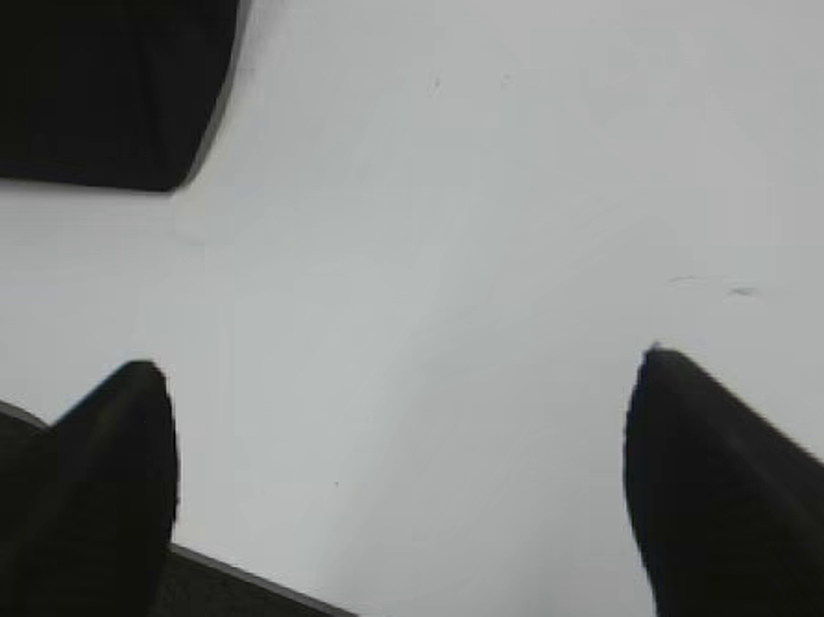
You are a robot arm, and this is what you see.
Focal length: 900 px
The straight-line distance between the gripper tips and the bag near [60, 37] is 0.25 meters.
